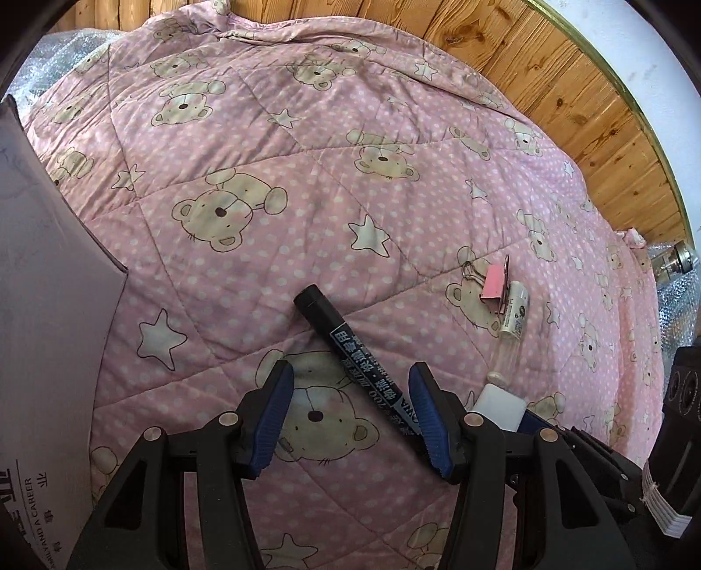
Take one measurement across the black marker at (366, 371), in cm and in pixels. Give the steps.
Actual size ≈ 1.4 cm
Opposite edges: (354, 381), (378, 362)
Apparent size = √((378 - 354)² + (381 - 362)²) = 31 px
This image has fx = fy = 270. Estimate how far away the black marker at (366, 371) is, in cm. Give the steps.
Depth = focal length · actual size / apparent size = 270 · 1.4 / 31 = 12.2 cm
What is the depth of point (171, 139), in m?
0.14
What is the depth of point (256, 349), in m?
0.12
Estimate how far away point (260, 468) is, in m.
0.07
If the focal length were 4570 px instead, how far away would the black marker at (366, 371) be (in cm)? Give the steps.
Depth = focal length · actual size / apparent size = 4570 · 1.4 / 31 = 206.4 cm
